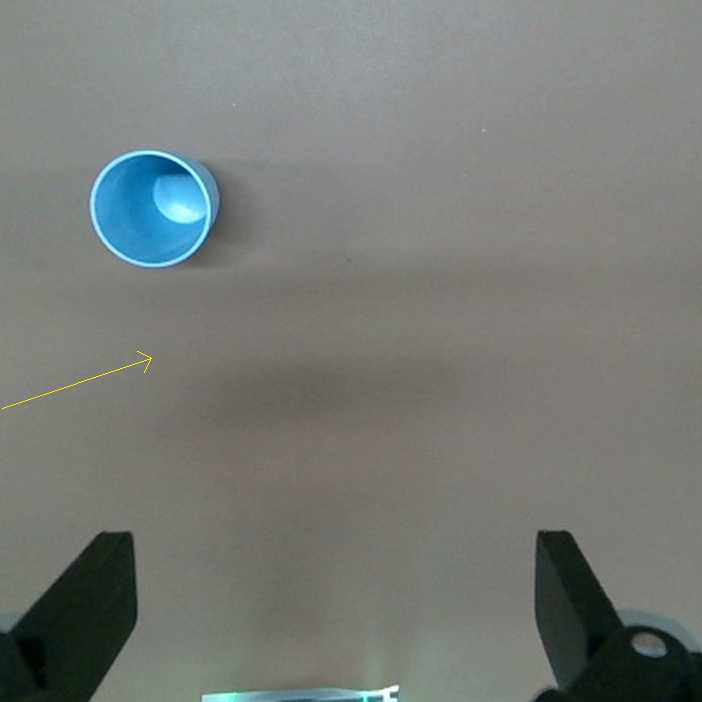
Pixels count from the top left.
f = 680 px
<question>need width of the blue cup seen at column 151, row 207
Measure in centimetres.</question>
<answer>9.3</answer>
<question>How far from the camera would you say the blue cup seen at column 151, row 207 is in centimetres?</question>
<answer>54.0</answer>
